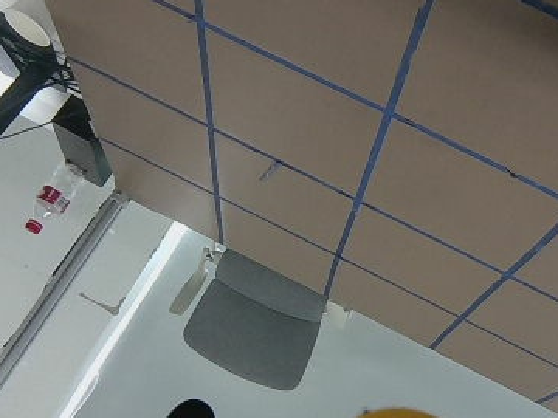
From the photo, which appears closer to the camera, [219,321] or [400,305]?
[400,305]

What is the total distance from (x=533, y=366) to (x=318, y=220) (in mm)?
473

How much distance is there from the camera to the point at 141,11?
884mm

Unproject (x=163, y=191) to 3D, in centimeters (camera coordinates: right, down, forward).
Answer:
(-21.6, -3.3, 138.7)

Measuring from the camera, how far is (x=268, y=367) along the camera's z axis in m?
2.278

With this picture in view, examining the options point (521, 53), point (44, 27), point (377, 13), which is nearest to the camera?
point (521, 53)

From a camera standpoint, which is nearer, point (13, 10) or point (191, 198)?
point (13, 10)

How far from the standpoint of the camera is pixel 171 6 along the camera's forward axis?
84.8cm

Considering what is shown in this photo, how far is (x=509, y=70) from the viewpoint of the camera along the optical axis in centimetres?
65.3

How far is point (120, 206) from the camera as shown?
4.958ft

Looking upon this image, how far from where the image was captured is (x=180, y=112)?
3.508 feet

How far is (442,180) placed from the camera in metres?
0.869

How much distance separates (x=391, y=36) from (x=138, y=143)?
64.6 cm

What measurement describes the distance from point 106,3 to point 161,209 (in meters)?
0.624

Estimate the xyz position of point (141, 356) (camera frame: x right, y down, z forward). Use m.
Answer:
(-0.457, 0.497, 2.444)

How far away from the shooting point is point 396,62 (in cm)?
72.6

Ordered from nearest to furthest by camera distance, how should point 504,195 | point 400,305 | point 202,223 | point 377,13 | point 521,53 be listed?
point 521,53 → point 377,13 → point 504,195 → point 400,305 → point 202,223

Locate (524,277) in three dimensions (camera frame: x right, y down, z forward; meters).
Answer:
(0.341, 0.096, 0.975)

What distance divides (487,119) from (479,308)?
49.6 cm

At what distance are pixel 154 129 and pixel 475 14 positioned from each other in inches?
25.80

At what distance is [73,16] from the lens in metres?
0.980

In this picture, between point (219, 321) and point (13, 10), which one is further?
point (219, 321)

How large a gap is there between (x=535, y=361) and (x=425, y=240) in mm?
368
